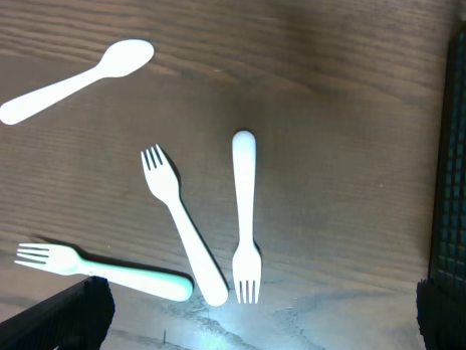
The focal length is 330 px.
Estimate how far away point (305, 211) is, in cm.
30.9
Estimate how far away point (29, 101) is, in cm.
31.3
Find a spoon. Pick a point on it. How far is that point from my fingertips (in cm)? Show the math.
Where the fingertips would meet: at (256, 295), depth ≈ 9.5 cm
Spoon: at (129, 53), depth ≈ 31.7 cm
Ahead = object depth - fingertip depth = 31.7 - 9.5 = 22.2 cm
Right of the fingertips ≈ -12.7 cm
Down from the fingertips ≈ -15.6 cm
Total distance = √(ahead² + right² + down²) = √(22.2² + (-12.7)² + (-15.6)²) = 30.0 cm
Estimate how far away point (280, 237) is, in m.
0.31
